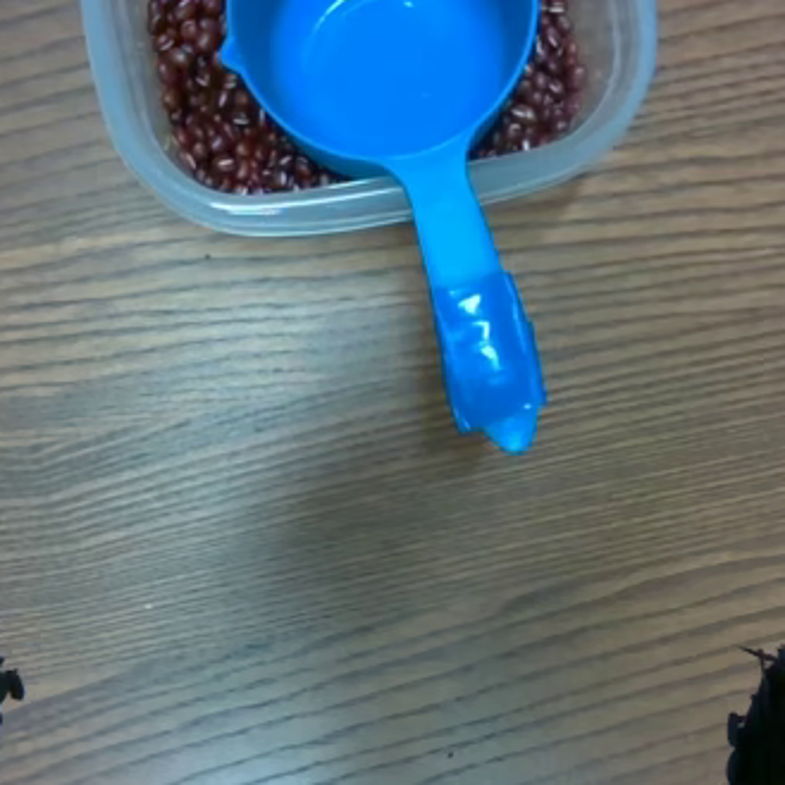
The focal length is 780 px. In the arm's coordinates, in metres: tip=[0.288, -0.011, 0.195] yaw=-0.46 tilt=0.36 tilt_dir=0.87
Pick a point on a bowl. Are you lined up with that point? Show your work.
Bowl: pixel (354, 204)
Going straight down, the gripper lands at: (332, 475)
Error right in the picture ≈ 0.003 m
Error up in the picture ≈ 0.088 m
Picture right, in the arm's axes = (cos(yaw), sin(yaw)) = (cos(-0.46), sin(-0.46)) = (0.896, -0.444)
Picture up, in the arm's axes = (-sin(yaw), cos(yaw)) = (0.444, 0.896)
Move = error right × picture right + error up × picture up = 0.003 × (0.896, -0.444) + 0.088 × (0.444, 0.896) = (0.042, 0.078) m
Goal = tip + move = (0.288, -0.011) + (0.042, 0.078) = (0.330, 0.067) m
Distance to move = √(0.042² + 0.078²) = 0.089 m
Lined up (within 0.02 m)? 0.089 ≥ 0.02, so no
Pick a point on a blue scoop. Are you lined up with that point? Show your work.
Blue scoop: pixel (380, 72)
Going straight down, the gripper lands at: (332, 475)
Error right in the picture ≈ 0.014 m
Error up in the picture ≈ 0.139 m
Picture right, in the arm's axes = (cos(yaw), sin(yaw)) = (cos(-0.46), sin(-0.46)) = (0.896, -0.444)
Picture up, in the arm's axes = (-sin(yaw), cos(yaw)) = (0.444, 0.896)
Move = error right × picture right + error up × picture up = 0.014 × (0.896, -0.444) + 0.139 × (0.444, 0.896) = (0.074, 0.118) m
Goal = tip + move = (0.288, -0.011) + (0.074, 0.118) = (0.362, 0.107) m
Distance to move = √(0.074² + 0.118²) = 0.139 m
Lined up (within 0.02 m)? 0.139 ≥ 0.02, so no
